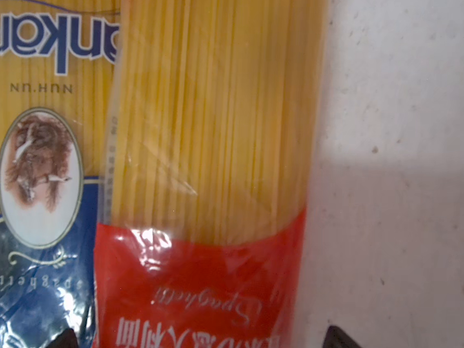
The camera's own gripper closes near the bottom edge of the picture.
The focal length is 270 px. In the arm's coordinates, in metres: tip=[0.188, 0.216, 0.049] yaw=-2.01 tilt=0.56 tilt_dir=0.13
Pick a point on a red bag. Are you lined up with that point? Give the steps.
Red bag: at (198, 272)
Spot straight below the gripper: (195, 338)
Error right in the image ≈ 0.001 m
Error up in the image ≈ 0.021 m
Image right, in the arm's axes = (cos(yaw), sin(yaw)) = (cos(-2.01), sin(-2.01)) = (-0.425, -0.905)
Image up, in the arm's axes = (-sin(yaw), cos(yaw)) = (0.905, -0.425)
Move = error right * image right + error up * image up = 0.001 * (-0.425, -0.905) + 0.021 * (0.905, -0.425) = (0.019, -0.010) m
Target = tip + move = (0.188, 0.216) + (0.019, -0.010) = (0.207, 0.206) m
Length of the move = sqrt(0.019^2 + (-0.010)^2) = 0.021 m
Lined up (within 0.02 m)? 0.021 >= 0.02, so no
